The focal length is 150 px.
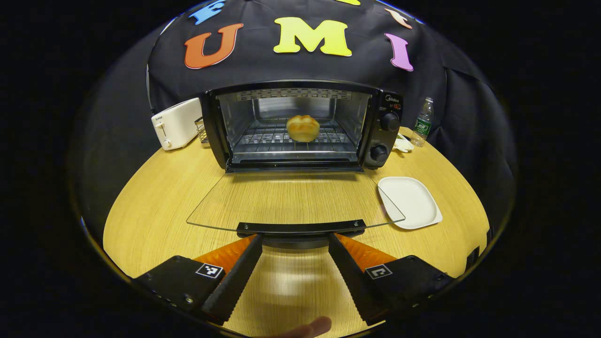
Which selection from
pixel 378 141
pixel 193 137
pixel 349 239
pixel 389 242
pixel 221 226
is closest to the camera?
pixel 349 239

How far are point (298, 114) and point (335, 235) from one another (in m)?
0.376

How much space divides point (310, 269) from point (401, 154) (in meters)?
0.389

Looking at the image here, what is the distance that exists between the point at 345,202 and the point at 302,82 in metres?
0.215

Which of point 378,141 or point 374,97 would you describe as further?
point 378,141

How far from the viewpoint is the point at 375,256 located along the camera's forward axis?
8.6 centimetres

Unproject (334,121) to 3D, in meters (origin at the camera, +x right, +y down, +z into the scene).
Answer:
(0.102, -0.164, 0.396)

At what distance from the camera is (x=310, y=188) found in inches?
10.08

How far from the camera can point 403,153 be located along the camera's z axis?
0.350m

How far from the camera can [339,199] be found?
0.235 metres

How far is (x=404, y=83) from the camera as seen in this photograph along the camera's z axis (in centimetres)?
47.1

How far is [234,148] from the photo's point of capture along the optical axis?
26.9 cm

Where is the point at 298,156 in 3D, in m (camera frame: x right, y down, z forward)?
(-0.001, -0.032, 0.274)

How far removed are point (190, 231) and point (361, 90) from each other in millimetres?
364

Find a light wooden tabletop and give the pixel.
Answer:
(155, 197)

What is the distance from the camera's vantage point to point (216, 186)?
0.260 metres

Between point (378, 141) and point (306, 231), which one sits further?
point (378, 141)

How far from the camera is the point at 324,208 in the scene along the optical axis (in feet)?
0.730
